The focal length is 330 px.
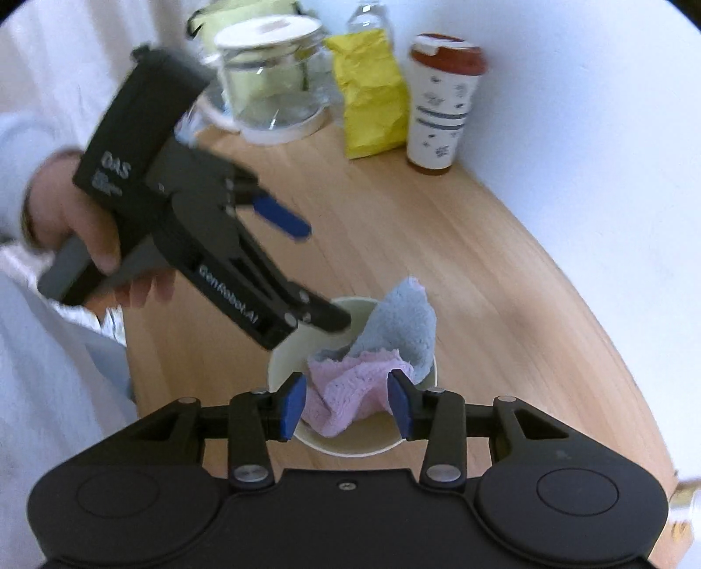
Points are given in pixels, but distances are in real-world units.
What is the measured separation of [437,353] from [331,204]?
231mm

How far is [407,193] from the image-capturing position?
0.41 metres

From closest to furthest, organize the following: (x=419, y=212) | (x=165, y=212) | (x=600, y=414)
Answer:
1. (x=165, y=212)
2. (x=600, y=414)
3. (x=419, y=212)

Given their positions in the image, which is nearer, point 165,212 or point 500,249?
point 165,212

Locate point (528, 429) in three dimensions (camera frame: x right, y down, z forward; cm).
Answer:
(4.7, 3.4, 7.6)

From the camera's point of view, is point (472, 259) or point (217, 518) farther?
point (472, 259)

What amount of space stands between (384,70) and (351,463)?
46.5 centimetres

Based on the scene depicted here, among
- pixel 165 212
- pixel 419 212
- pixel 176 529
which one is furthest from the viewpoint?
pixel 419 212

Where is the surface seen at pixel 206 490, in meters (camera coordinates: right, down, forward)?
(-0.027, 0.033, 0.047)

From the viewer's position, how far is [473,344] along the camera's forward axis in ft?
1.02

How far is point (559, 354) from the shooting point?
30.2cm

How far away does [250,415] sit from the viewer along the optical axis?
0.08 m

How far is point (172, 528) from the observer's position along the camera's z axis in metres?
0.04

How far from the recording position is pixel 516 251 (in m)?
0.36

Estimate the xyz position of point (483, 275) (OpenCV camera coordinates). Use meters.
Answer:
(0.143, -0.034, 0.344)

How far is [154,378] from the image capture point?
0.992 ft

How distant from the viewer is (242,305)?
135 mm

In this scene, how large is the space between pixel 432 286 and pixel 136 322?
1.154ft

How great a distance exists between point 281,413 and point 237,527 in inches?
2.11

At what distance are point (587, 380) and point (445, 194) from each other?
0.29 metres

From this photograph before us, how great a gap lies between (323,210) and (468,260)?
0.19 m

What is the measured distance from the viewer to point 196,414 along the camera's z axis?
8.1cm
